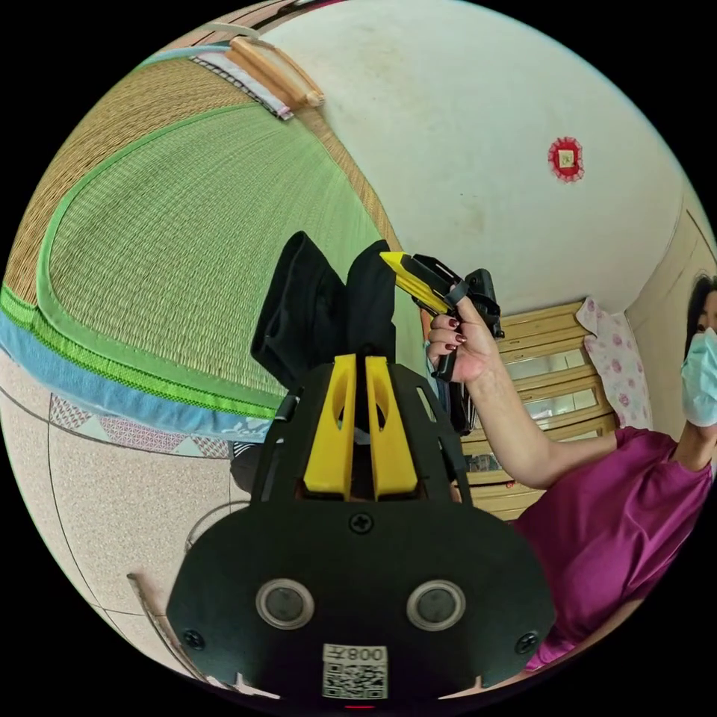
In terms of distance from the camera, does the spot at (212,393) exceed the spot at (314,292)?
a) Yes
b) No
b) No
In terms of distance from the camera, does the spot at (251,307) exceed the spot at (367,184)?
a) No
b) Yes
a) No
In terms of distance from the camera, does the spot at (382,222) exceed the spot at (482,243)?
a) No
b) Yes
a) No
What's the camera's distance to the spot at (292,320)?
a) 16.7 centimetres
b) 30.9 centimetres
b) 30.9 centimetres
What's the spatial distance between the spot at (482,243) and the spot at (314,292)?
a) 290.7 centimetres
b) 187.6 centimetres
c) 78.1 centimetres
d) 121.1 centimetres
b) 187.6 centimetres
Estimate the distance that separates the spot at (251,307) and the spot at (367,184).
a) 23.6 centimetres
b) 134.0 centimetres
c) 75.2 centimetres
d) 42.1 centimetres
b) 134.0 centimetres
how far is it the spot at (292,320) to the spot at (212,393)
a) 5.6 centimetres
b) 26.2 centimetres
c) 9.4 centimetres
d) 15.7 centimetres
d) 15.7 centimetres
